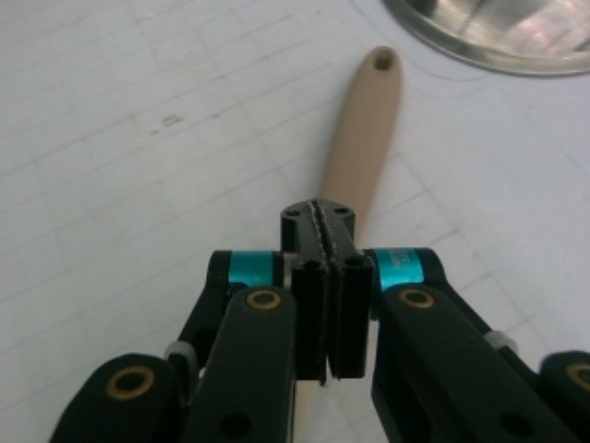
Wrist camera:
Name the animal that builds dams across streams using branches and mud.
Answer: The beaver.
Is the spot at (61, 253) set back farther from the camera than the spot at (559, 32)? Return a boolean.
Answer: False
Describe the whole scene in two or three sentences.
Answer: A black robotic gripper with teal bands on its joints is held closed over a pale surface marked with faint lines. Beneath it lies a long tan object with a rounded end and a hole near the tip. Part of a shiny round metal object is visible in the upper right corner.
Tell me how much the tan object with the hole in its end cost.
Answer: Can't tell from the photo.
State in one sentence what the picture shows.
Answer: The picture shows a closed black gripper above a tan handle-like object on a pale, lined surface, with a shiny metal object partly in view.
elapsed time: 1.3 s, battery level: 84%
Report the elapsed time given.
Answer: The elapsed time is 1.3 seconds.
